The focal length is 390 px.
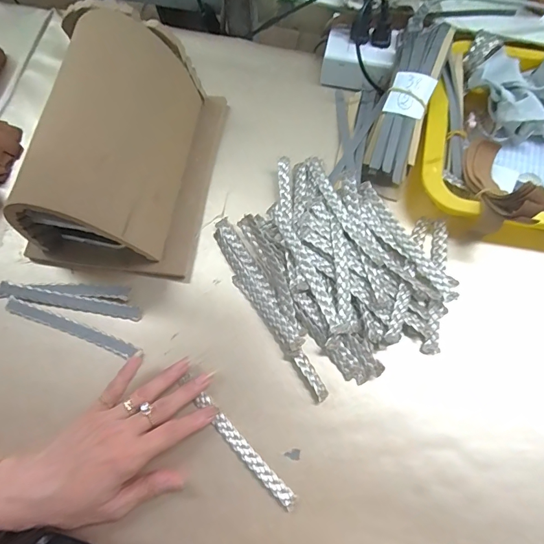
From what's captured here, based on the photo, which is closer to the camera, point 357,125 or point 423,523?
point 423,523

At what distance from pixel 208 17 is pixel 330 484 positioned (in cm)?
50.8

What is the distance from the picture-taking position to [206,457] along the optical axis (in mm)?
330

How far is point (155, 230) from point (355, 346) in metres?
0.207

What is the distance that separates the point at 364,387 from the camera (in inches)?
13.54

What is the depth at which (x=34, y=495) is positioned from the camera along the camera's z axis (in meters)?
0.287

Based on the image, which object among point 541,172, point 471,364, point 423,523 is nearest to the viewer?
point 423,523

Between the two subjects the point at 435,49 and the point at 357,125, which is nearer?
the point at 435,49

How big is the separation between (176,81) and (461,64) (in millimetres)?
281

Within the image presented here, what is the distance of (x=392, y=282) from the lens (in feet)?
1.189

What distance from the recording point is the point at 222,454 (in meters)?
0.331

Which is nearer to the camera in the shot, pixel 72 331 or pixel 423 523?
pixel 423 523

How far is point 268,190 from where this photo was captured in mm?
405

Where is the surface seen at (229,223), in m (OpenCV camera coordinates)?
(-0.042, -0.048, 0.385)

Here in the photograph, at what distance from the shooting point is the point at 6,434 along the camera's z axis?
343mm

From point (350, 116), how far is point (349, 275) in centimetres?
18.3

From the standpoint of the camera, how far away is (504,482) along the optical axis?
313 millimetres

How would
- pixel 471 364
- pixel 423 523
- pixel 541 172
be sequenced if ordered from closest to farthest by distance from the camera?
pixel 423 523
pixel 471 364
pixel 541 172

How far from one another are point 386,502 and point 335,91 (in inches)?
15.84

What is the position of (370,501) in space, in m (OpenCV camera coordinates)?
(0.079, 0.185, 0.317)

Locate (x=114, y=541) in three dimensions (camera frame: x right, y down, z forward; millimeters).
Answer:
(-126, 215, 314)

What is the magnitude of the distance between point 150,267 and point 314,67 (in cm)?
28.5

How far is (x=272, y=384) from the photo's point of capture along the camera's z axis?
34.6 centimetres
